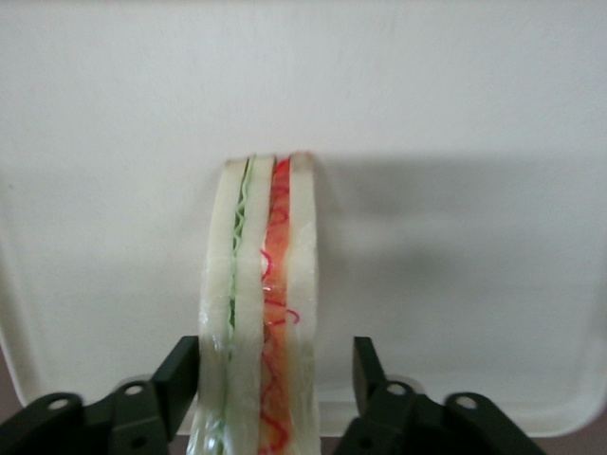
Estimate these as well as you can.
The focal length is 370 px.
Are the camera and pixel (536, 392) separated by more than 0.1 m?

Yes.

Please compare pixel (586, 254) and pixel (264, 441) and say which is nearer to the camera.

Pixel (264, 441).

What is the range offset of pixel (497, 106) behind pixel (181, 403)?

Around 0.053 m.

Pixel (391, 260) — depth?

Around 0.211 m.

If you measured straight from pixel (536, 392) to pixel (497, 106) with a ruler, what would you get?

Around 0.188 m.

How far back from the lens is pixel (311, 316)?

Around 0.148 m.

